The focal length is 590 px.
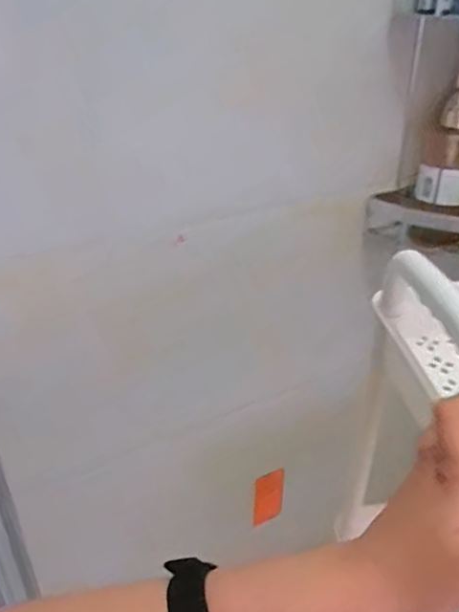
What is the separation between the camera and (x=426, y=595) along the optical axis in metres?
0.277

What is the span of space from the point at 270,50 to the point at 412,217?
0.950 feet

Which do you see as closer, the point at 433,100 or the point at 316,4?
the point at 316,4

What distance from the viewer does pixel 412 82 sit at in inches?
31.74

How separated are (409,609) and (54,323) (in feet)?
1.907

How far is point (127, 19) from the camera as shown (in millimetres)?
496

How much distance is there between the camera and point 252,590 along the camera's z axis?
1.006 feet

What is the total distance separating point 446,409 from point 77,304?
54.4 cm

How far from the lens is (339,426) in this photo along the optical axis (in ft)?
3.205

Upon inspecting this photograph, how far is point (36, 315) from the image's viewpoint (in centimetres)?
74.8

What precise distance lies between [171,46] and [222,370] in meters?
0.451

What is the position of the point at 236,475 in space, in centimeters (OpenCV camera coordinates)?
(1.2, 28.7, 96.2)

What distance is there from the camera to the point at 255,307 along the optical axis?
85.1 cm

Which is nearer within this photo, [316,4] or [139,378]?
[316,4]

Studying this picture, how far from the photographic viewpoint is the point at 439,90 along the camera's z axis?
2.689 ft

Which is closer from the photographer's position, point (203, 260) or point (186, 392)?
point (203, 260)

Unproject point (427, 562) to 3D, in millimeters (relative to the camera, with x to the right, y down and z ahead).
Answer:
(98, 127, 277)

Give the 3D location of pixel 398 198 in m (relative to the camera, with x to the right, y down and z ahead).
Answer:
(0.244, -0.150, 0.866)

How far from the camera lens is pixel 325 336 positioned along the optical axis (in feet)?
2.934

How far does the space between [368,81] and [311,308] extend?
308mm

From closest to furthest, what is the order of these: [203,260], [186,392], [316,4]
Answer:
[316,4]
[203,260]
[186,392]

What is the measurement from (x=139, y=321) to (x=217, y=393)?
175mm

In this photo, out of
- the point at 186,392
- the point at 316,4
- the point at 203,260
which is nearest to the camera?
the point at 316,4
